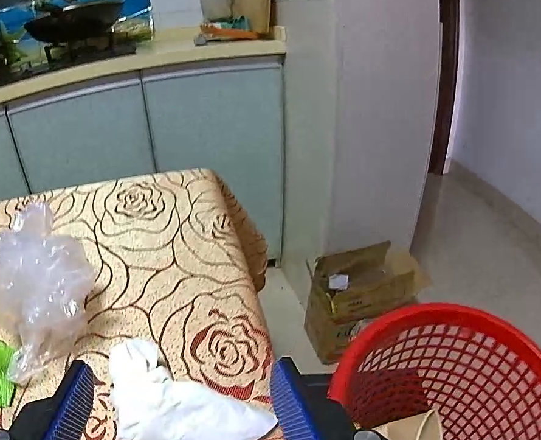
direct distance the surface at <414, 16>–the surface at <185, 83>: 60.0 centimetres
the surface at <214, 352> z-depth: 22.1 centimetres
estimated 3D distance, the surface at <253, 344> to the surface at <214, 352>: 2.5 centimetres
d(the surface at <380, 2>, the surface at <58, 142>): 85.3 centimetres
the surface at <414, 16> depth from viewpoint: 73.9 centimetres
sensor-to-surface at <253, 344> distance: 22.8 centimetres
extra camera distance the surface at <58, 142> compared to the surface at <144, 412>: 69.8 centimetres
